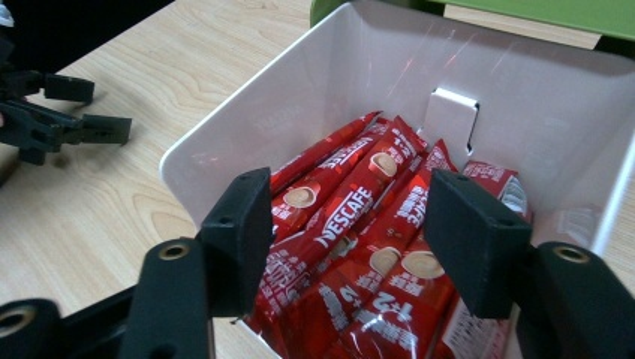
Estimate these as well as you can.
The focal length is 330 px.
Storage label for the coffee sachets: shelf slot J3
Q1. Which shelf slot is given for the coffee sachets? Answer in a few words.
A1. Shelf slot J3

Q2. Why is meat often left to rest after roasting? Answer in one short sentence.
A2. Resting helps the meat hold on to its juices when it is cut.

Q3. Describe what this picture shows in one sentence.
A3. A black gripper is over a white bin holding red Nescafé sachets, with a green object along the bin's far edge and another black mechanical part at the left.

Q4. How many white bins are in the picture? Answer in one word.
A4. One

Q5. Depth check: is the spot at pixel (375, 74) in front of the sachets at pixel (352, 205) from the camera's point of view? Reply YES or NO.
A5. NO.

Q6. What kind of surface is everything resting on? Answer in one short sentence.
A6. It is a light surface with a wood-grain pattern.

